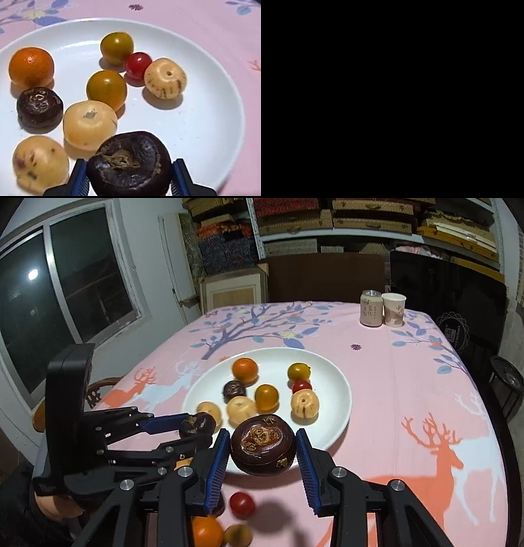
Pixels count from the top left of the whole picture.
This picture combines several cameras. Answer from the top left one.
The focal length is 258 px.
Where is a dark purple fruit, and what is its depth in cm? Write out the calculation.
Pixel: (130, 172)
Edges: (92, 188), (169, 157)
Size in pixels = √((169 − 92)² + (188 − 157)²) = 83 px
True size ≈ 3.8 cm
Distance = focal length × true size ÷ size in pixels = 258 × 3.8 ÷ 83 = 11.8 cm
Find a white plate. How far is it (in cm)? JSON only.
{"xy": [208, 116], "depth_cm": 24.0}
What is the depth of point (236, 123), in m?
0.21
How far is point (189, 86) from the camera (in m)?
0.27
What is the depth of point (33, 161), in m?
0.16
